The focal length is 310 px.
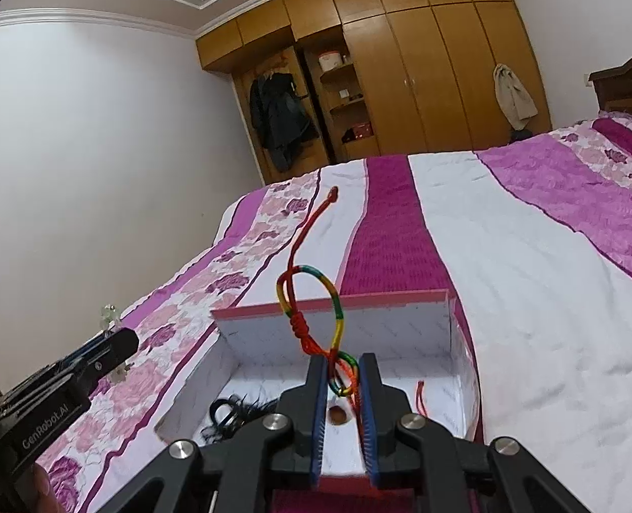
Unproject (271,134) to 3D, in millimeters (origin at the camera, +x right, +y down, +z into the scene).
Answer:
(-463, -1238, 2950)

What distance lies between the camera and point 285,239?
3.020ft

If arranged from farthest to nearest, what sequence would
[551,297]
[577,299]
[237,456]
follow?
[551,297], [577,299], [237,456]

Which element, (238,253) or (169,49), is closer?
(238,253)

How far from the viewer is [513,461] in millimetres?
50

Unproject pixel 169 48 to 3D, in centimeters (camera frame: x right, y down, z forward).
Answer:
(-137.8, -195.0, 214.4)

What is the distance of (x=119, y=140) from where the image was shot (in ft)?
5.561

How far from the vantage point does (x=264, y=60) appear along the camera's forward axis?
9.242ft

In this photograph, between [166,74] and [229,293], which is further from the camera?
[166,74]

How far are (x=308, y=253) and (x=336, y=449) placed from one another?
20.81 inches

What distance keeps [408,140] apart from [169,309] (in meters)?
2.308

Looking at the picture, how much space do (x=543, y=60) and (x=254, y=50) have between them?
263.6 cm

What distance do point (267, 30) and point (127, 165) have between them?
1739 millimetres

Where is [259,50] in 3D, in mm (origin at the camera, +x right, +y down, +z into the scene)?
(-602, -2099, 2592)

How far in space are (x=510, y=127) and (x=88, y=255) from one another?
10.331 ft

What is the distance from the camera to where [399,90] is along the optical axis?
2.227 meters

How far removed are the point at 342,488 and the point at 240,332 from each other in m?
0.227

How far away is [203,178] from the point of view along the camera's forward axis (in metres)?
2.484

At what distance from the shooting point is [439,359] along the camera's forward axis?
0.289m

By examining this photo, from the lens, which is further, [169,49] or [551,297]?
[169,49]

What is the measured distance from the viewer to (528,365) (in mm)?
226

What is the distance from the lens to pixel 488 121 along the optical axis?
2.096 metres

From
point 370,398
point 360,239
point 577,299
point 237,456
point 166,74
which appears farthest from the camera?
point 166,74
